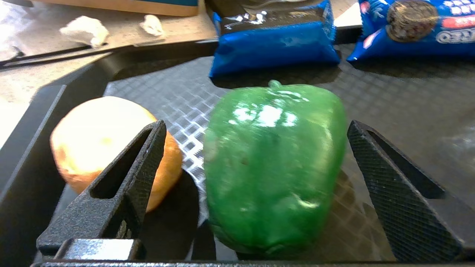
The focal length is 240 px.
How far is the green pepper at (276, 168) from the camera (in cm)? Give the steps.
Physical size: about 6.1 cm
Edge pixels: (204, 159), (336, 176)
Size in the image = sqrt((336 - 204)^2 + (176 - 159)^2) = 133 px
Depth = focal length * physical size / size in the image = 240 * 6.1 / 133 = 11.0 cm
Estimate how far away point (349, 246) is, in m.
0.144
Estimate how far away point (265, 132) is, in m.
0.107
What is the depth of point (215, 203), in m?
0.114
